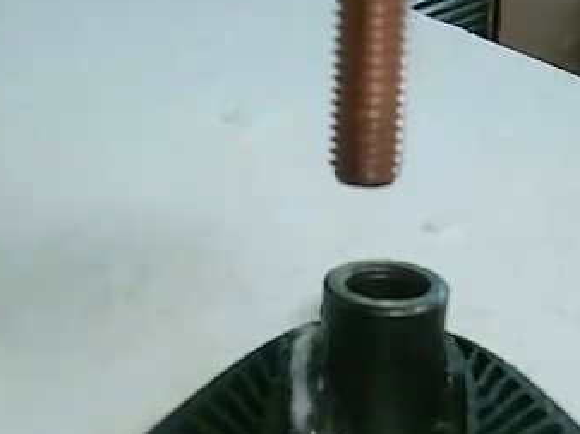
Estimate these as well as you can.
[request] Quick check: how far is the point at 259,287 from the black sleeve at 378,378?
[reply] 19.5 cm
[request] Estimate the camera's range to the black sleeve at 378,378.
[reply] 11.8 cm
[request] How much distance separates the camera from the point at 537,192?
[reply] 37.5 cm
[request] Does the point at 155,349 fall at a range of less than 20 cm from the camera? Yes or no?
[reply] no
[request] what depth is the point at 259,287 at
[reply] 31.1 cm
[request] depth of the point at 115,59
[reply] 46.7 cm
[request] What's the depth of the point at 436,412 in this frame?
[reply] 12.3 cm
